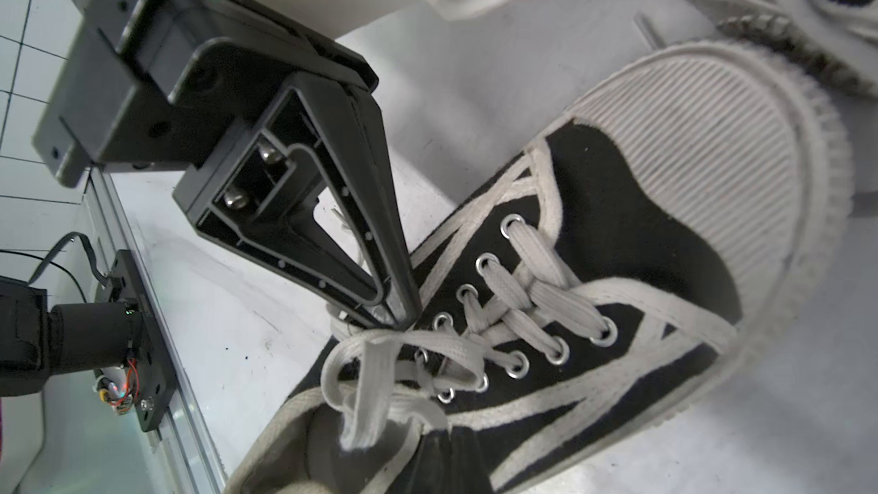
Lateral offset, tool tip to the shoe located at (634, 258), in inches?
2.2 inches to the right
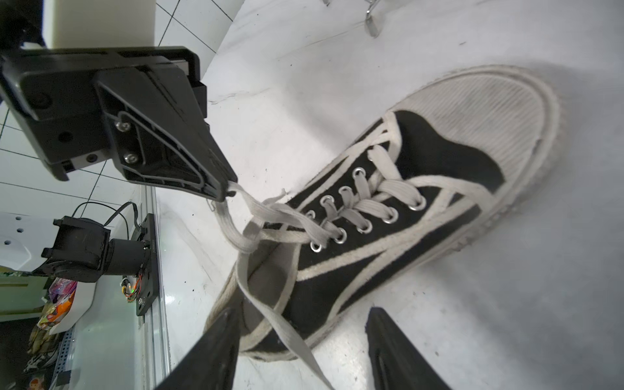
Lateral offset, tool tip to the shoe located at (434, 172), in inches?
2.7 inches to the right
